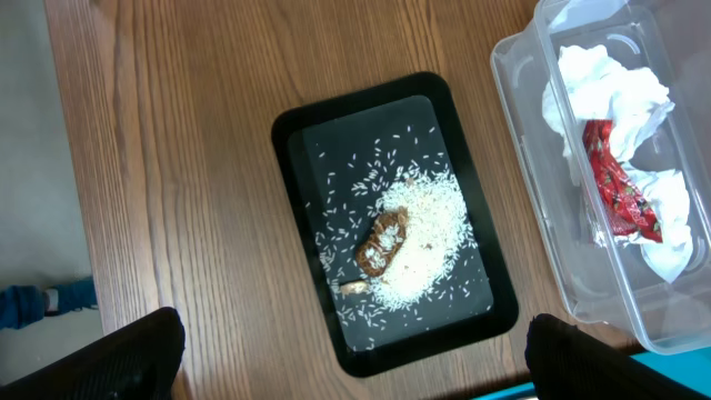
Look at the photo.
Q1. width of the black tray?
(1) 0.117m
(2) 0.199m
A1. 2

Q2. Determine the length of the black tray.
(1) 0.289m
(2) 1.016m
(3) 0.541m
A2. 1

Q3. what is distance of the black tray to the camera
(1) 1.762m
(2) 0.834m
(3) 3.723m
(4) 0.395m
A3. 4

